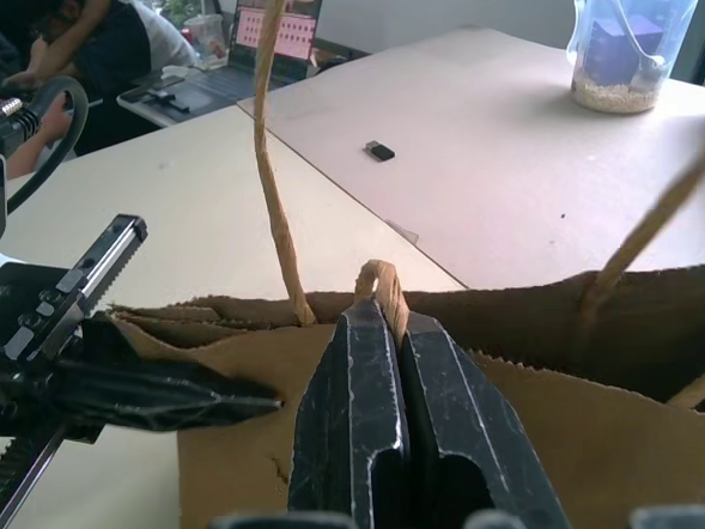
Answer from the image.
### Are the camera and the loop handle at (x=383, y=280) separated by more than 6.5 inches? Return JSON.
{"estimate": false}

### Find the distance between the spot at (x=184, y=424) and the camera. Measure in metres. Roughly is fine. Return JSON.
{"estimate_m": 0.14}

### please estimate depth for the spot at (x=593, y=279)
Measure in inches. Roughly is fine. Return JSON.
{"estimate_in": 4}

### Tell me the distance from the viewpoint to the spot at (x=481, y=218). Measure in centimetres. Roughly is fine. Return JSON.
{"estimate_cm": 36}

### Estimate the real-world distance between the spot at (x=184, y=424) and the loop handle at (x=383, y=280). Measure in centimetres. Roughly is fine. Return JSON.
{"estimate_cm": 8}

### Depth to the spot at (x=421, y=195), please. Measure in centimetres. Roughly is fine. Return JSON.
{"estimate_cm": 39}

